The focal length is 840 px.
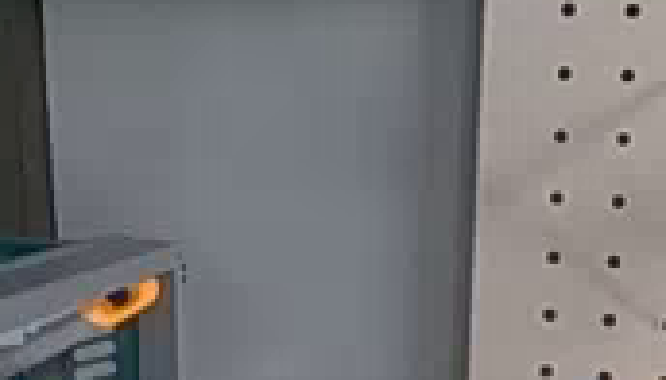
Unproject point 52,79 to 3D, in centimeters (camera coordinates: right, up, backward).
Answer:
(-15.8, 6.2, -51.1)

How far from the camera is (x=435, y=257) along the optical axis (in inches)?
17.68

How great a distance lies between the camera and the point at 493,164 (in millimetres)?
401

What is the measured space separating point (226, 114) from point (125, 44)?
0.070m

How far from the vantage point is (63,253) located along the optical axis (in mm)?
320

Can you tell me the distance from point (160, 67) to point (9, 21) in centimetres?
8.4

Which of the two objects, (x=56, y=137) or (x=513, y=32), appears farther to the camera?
(x=56, y=137)

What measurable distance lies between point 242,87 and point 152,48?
0.056m

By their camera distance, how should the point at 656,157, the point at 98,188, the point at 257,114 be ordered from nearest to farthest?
the point at 656,157, the point at 257,114, the point at 98,188

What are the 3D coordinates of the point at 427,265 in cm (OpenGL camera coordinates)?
(5.2, -4.1, -45.1)

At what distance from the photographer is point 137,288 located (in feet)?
1.138

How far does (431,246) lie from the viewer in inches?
17.68

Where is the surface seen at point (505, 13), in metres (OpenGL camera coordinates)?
(0.081, 0.082, -0.391)

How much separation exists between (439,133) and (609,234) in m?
0.105

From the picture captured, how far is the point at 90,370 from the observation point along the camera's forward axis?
37.2cm

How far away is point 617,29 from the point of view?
14.79 inches

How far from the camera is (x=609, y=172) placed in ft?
1.257

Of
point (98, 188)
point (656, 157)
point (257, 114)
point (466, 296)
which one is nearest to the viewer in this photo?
point (656, 157)

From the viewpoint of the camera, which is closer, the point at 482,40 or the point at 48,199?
the point at 482,40

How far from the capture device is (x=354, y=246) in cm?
46.4

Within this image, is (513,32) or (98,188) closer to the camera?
(513,32)

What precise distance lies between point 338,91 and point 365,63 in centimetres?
2.1

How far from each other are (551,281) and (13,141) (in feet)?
1.004
